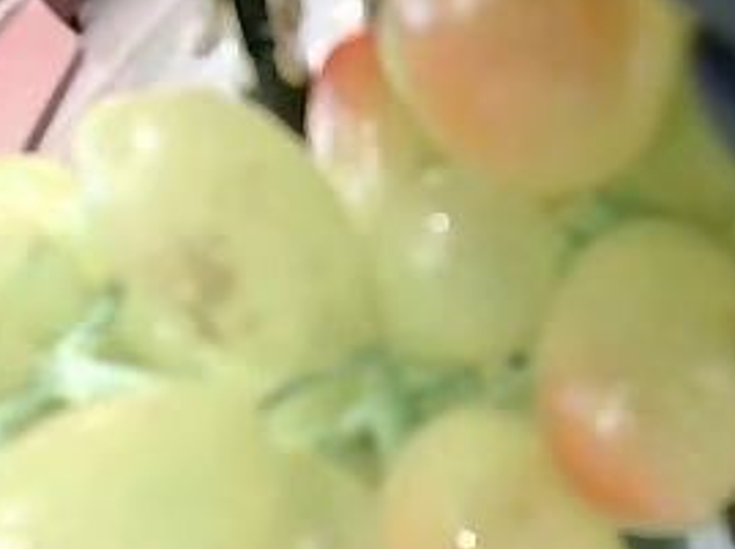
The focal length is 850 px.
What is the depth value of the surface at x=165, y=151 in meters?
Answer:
0.108
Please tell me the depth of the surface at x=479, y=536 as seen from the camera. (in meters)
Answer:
0.097
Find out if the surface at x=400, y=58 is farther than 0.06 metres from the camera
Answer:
yes
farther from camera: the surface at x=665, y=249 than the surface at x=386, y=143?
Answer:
no
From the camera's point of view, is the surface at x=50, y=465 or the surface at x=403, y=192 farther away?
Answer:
surface at x=403, y=192
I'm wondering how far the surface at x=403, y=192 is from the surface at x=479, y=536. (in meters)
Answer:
0.047
